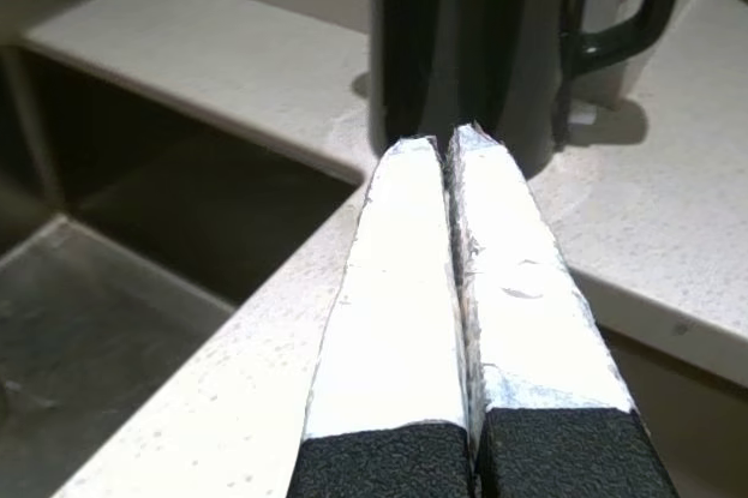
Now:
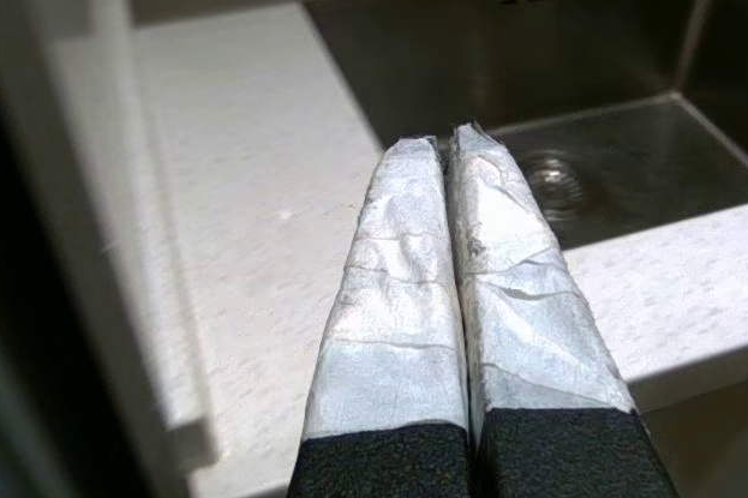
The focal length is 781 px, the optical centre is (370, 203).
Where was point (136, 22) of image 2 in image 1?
out of view
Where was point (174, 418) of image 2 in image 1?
out of view
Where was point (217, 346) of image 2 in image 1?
out of view
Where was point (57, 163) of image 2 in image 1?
out of view
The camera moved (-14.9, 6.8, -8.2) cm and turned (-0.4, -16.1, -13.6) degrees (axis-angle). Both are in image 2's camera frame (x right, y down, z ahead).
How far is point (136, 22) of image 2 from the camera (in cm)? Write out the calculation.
In image 1: out of view, so can't triangulate
Estimated depth ≈ 70.9 cm
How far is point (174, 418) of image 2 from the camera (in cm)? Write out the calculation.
In image 1: out of view, so can't triangulate
Estimated depth ≈ 34.6 cm
